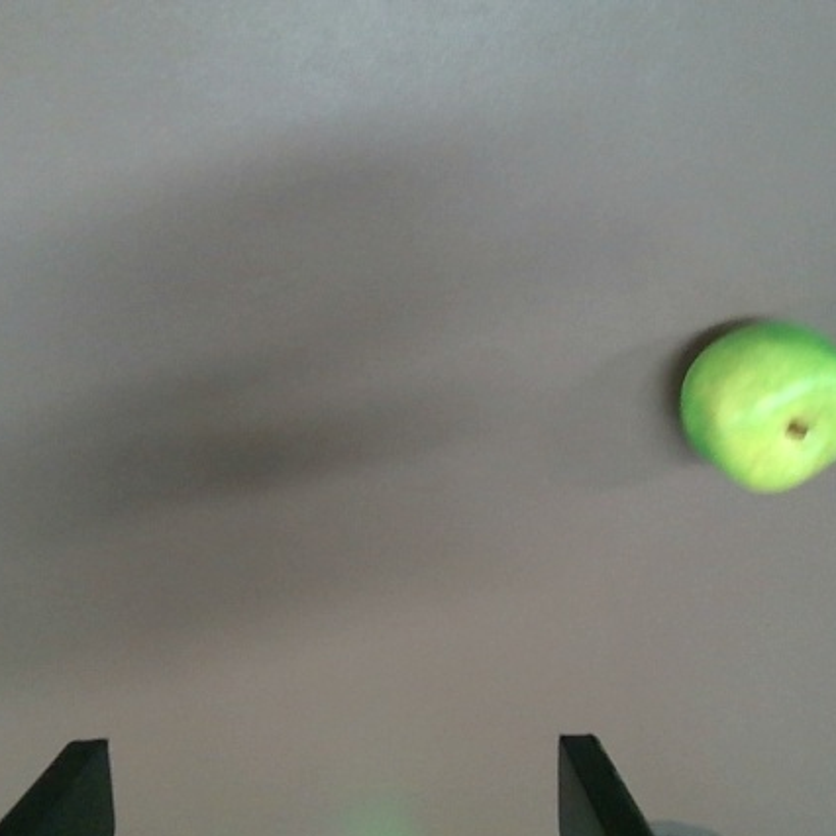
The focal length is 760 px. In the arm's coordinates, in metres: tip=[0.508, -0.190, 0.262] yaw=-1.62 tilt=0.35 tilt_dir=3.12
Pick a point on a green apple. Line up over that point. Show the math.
Green apple: at (776, 401)
Spot straight below the gripper: (352, 362)
Gap right in the picture ≈ 0.196 m
Gap up in the picture ≈ -0.001 m
Picture right, in the arm's axes = (cos(yaw), sin(yaw)) = (cos(-1.62), sin(-1.62)) = (-0.049, -0.999)
Picture up, in the arm's axes = (-sin(yaw), cos(yaw)) = (0.999, -0.049)
Move = gap right * picture right + gap up * picture up = 0.196 * (-0.049, -0.999) + (-0.001) * (0.999, -0.049) = (-0.011, -0.196) m
Target = tip + move = (0.508, -0.190) + (-0.011, -0.196) = (0.497, -0.386) m
Distance to move = sqrt((-0.011)^2 + (-0.196)^2) = 0.196 m
Lined up already (within 0.02 m)? 0.196 >= 0.02, so no
